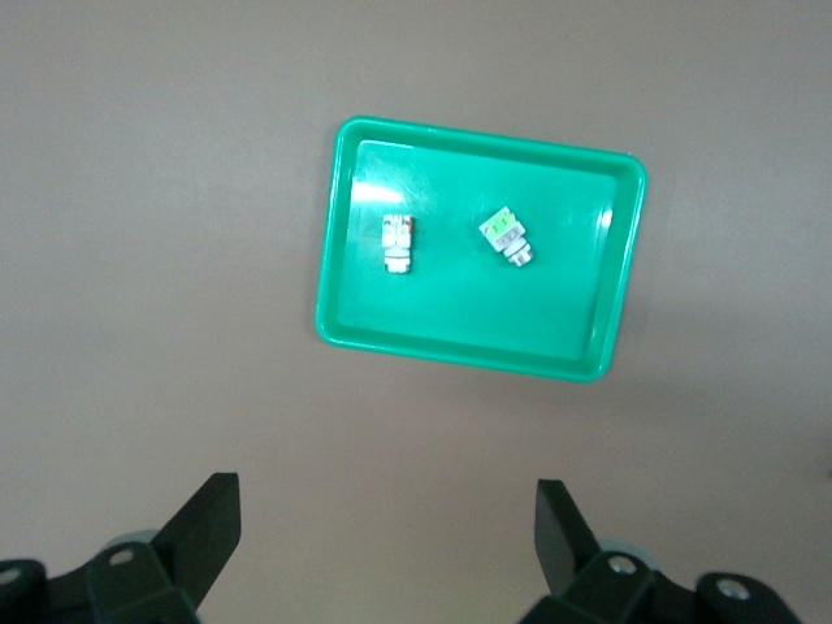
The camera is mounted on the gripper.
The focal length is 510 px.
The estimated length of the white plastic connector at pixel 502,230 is 0.063 m.
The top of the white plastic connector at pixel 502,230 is 0.031 m above the work surface.
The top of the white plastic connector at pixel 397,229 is 0.038 m above the work surface.
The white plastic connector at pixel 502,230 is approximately 0.037 m in width.
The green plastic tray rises 0.023 m from the work surface.
